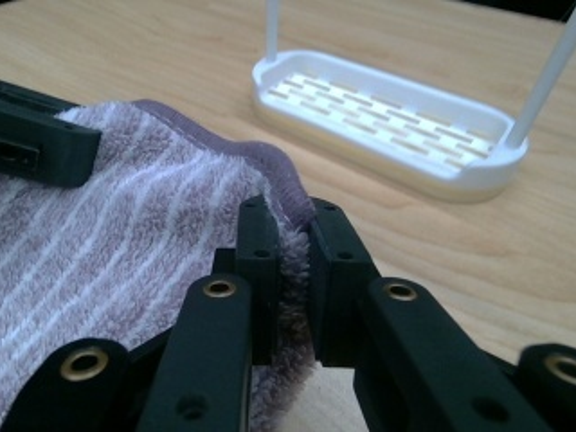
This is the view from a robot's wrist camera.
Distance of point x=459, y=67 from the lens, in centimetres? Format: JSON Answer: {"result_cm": 33.0}
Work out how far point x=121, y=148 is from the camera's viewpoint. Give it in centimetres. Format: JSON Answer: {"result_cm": 13.1}
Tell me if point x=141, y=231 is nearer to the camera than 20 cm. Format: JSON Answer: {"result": true}
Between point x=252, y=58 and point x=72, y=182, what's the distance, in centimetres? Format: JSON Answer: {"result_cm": 24.0}
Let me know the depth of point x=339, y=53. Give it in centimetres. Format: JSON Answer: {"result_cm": 34.3}
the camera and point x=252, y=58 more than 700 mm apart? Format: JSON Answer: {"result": false}
